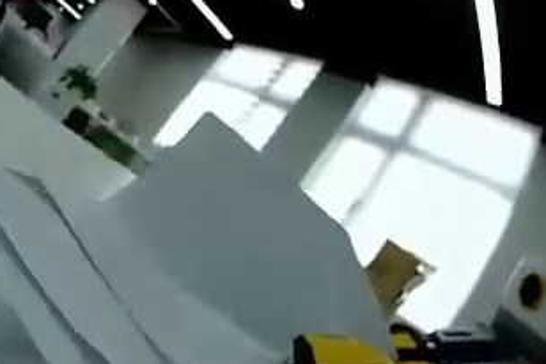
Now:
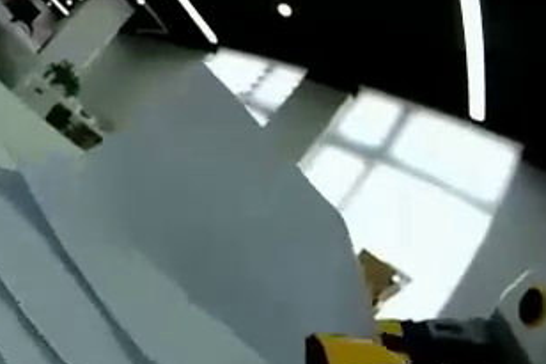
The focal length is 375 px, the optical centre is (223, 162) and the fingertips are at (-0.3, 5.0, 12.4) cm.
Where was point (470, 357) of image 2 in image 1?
[489, 352]
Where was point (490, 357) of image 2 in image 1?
[506, 347]
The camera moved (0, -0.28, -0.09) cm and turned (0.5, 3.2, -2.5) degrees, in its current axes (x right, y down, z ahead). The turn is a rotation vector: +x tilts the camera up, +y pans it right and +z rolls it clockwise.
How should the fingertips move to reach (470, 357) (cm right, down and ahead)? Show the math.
Same point in image 1: (489, 352)
Lens distortion: too large to triangulate
Estimated depth ≈ 18.8 cm
Right of the camera ≈ 16.9 cm
Down from the camera ≈ 13.3 cm
From the fingertips = (right, down, depth) - fingertips = (16.9, 13.3, 18.8) - (-0.3, 5.0, 12.4) = (17.2, 8.3, 6.4) cm
Between the fingers? no
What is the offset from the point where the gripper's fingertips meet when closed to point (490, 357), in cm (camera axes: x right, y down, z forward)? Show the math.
Same point in image 1: (506, 347)
Lens distortion: too large to triangulate
Estimated depth ≈ 18.4 cm
Right of the camera ≈ 18.6 cm
Down from the camera ≈ 13.5 cm
From the fingertips = (right, down, depth) - fingertips = (18.6, 13.5, 18.4) - (-0.3, 5.0, 12.4) = (18.9, 8.5, 6.0) cm
Between the fingers? no
